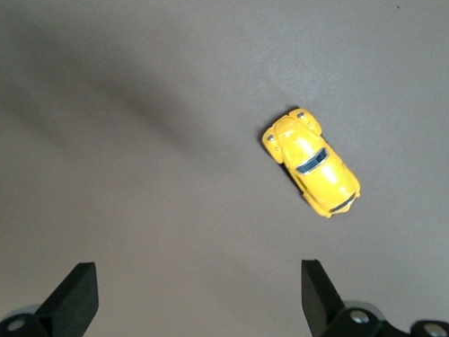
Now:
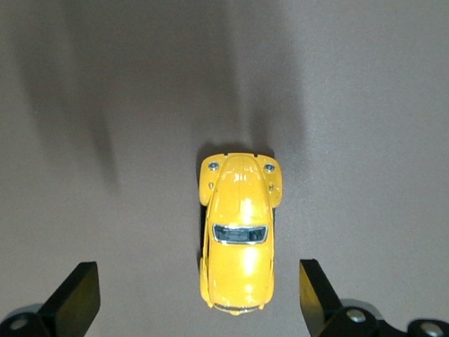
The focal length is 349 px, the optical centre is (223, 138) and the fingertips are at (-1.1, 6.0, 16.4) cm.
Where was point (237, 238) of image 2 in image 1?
[312, 165]
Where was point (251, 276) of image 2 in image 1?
[337, 180]
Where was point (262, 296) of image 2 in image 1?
[353, 187]
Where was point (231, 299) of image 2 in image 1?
[337, 201]
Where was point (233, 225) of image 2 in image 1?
[305, 160]
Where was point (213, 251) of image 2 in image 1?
[306, 182]
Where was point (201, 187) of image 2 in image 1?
[272, 154]
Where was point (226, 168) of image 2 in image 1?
[278, 133]
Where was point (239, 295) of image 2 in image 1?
[339, 196]
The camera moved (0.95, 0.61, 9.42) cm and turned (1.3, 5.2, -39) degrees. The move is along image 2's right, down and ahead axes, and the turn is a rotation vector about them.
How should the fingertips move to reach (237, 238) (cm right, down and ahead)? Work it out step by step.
Same point in image 1: (312, 165)
Lens distortion: small
With the camera's turn undone = (312, 165) rotated by (-1.3, -5.2, 39) degrees = (243, 211)
Shift in y = 211 - 238 = -27 px
Pixels from centre = 211 - 138 = 73 px
Depth = (focal length * move down - pixels from centre * move ahead) / shift = (349 * 0.61 - 73 * 9.42) / (-27) = (212.89 - 687.66) / (-27) = -474.77 / (-27) = 17.6 cm
Right of the camera = (x - centre x) * depth / focal length = (237 - 223) * 17.6 / 349 = 0.7 cm
Down from the camera = (y - centre y) * depth / focal length = (238 - 138) * 17.6 / 349 = 5.0 cm
From the fingertips = (right, down, depth) - fingertips = (0.7, 5.0, 17.6) - (-1.1, 6.0, 16.4) = (1.8, -1.0, 1.2) cm
If I closed now, would that point be between the fingertips? maybe
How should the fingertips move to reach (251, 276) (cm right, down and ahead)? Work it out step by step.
Same point in image 1: (337, 180)
Lens distortion: small
With the camera's turn undone = (337, 180) rotated by (-1.3, -5.2, 39) degrees = (253, 238)
Shift in y = 238 - 276 = -38 px
Pixels from centre = 238 - 138 = 100 px
Depth = (focal length * move down - pixels from centre * move ahead) / shift = (349 * 0.61 - 100 * 9.42) / (-38) = (212.89 - 942) / (-38) = -729.11 / (-38) = 19.2 cm
Right of the camera = (x - centre x) * depth / focal length = (251 - 223) * 19.2 / 349 = 1.5 cm
Down from the camera = (y - centre y) * depth / focal length = (276 - 138) * 19.2 / 349 = 7.6 cm
From the fingertips = (right, down, depth) - fingertips = (1.5, 7.6, 19.2) - (-1.1, 6.0, 16.4) = (2.6, 1.6, 2.8) cm
If I closed now, would that point be between the fingertips? no
